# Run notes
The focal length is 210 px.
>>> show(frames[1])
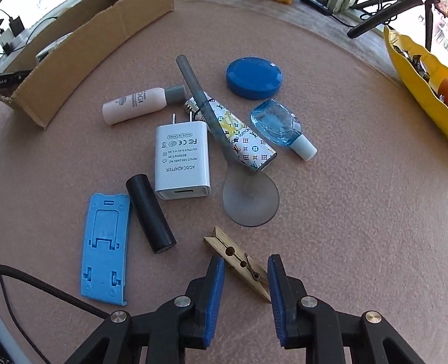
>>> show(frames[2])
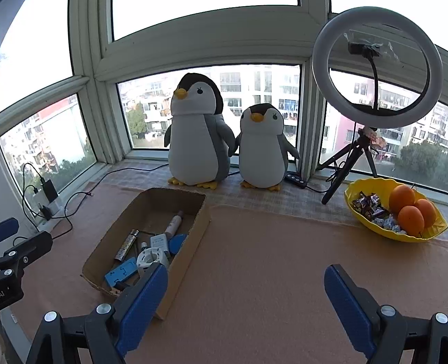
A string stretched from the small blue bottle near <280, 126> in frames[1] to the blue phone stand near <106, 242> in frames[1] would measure one hundred fifty-one millimetres.
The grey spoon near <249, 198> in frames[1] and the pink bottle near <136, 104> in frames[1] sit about one hundred seventeen millimetres from each other.
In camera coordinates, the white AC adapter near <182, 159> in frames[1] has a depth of one hundred thirty-one millimetres.
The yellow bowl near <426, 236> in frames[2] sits three hundred thirteen millimetres from the camera.
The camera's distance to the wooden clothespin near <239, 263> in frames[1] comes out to one hundred twenty-five millimetres.
